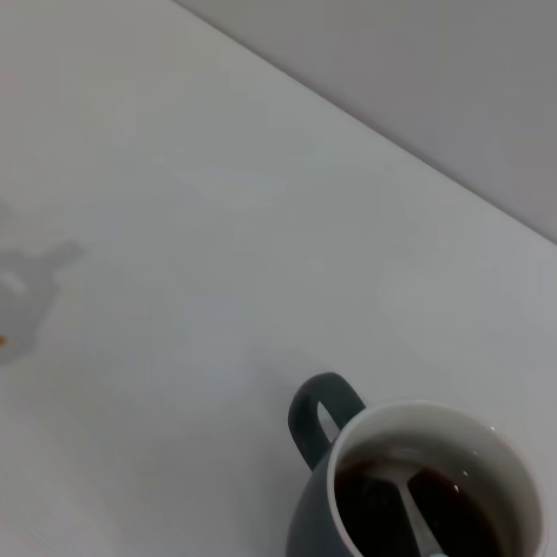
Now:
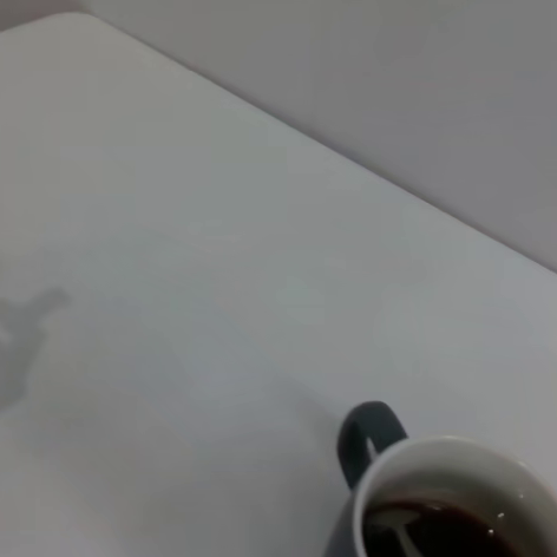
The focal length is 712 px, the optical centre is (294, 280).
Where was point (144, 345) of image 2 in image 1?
[155, 306]
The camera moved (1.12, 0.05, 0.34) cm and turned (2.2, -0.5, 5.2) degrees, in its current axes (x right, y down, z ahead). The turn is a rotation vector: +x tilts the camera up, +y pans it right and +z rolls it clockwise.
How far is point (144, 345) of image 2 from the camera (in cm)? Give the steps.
Match in image 1: (155, 306)
Lens distortion: small
Without the rotation = (155, 306) rotated by (-2.2, 0.5, -5.2) degrees = (165, 346)
Disparity in x = 165 − 144 = 21 px
Pixels from centre = 165 − 294 = -129 px
Depth = (focal length × move right − pixels from centre × move ahead) ÷ disparity = (712 × 1.12 − (-129) × 0.34) ÷ 21 = (797.44 − (-43.86)) ÷ 21 = 841.3 ÷ 21 = 40.1 cm
